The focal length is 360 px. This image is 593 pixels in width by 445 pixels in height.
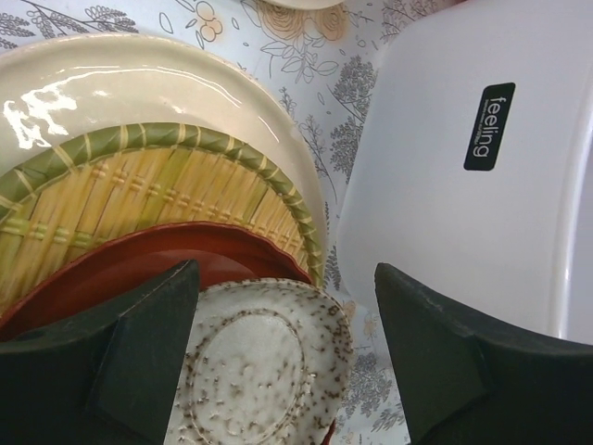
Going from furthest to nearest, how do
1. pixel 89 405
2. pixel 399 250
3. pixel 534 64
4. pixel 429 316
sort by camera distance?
1. pixel 399 250
2. pixel 534 64
3. pixel 429 316
4. pixel 89 405

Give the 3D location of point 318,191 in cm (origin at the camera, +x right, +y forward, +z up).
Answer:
(1.8, 22.8, 2.1)

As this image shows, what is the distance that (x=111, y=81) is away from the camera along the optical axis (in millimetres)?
146

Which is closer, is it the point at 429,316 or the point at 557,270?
the point at 429,316

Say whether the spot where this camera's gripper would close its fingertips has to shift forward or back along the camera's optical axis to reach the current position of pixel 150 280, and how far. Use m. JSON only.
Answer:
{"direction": "back", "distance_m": 0.032}

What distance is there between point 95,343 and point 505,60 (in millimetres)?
215

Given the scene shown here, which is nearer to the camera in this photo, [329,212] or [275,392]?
[275,392]

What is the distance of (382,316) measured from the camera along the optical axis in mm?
138

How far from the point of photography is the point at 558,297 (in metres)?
0.140

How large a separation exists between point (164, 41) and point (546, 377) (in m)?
0.167

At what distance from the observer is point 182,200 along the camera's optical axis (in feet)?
0.508

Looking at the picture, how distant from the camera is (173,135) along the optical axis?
14.3 cm

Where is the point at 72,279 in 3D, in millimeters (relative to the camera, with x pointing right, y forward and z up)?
(-73, 121, -18)

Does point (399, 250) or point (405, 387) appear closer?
point (405, 387)

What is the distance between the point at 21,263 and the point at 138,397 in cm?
6.6

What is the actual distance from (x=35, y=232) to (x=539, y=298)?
0.188 metres

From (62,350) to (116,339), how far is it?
0.019m

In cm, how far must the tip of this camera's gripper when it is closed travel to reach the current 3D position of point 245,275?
2.8

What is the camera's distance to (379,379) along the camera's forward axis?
1.125 ft

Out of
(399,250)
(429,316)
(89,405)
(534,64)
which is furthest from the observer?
(399,250)

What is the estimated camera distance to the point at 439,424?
86mm

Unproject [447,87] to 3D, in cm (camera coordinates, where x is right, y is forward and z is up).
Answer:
(9.1, 20.8, 8.0)

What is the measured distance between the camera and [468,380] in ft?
0.238

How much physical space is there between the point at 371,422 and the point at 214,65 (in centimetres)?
33.7

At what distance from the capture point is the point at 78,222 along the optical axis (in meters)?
0.129

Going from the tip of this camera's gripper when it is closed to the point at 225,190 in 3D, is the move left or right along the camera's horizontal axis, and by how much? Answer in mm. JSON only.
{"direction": "left", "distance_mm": 28}

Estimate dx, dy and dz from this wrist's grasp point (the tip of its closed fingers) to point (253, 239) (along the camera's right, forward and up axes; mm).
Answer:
(-15, 16, 12)
